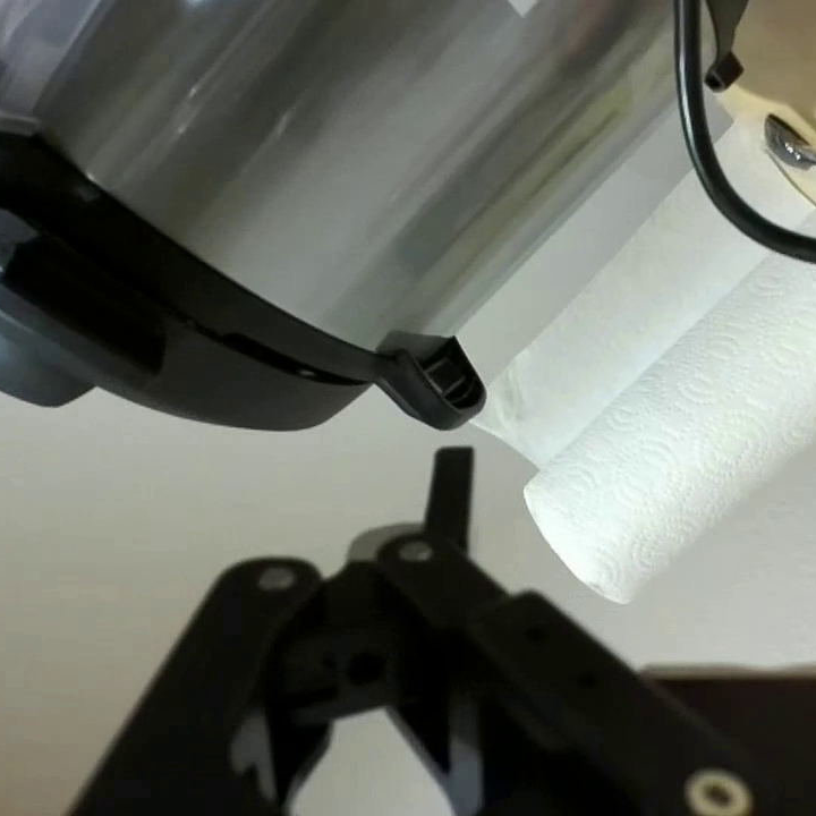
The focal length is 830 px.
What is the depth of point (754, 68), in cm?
45.3
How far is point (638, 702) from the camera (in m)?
0.082
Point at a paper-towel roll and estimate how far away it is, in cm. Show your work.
Location: (813, 330)
Edge pixels: (683, 336), (790, 458)
Size in the image = sqrt((790 - 683)^2 + (458 - 336)^2) = 162 px
Real size: about 10.1 cm
Depth = focal length * real size / size in the image = 830 * 10.1 / 162 = 51.7 cm
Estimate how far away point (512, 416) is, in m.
0.625
